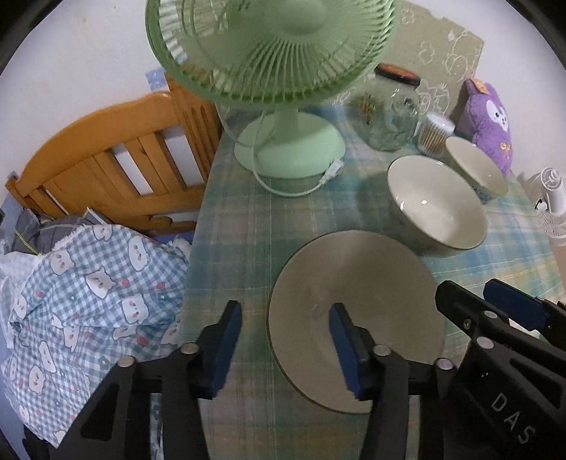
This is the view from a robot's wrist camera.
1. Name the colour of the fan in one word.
Green
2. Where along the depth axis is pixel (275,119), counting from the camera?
Estimated at 29.3 cm.
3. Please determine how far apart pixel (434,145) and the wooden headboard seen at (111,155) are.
I get 71.1 cm.
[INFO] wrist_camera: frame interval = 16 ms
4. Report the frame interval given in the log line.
The frame interval is 16 ms.
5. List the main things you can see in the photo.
I can see a fan, a glass jar, several round containers, a purple toy, a wooden bench or chair back, patterned fabric and a black gripper.
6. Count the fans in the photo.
There is one fan.
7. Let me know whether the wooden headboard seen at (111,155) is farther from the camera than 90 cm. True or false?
False
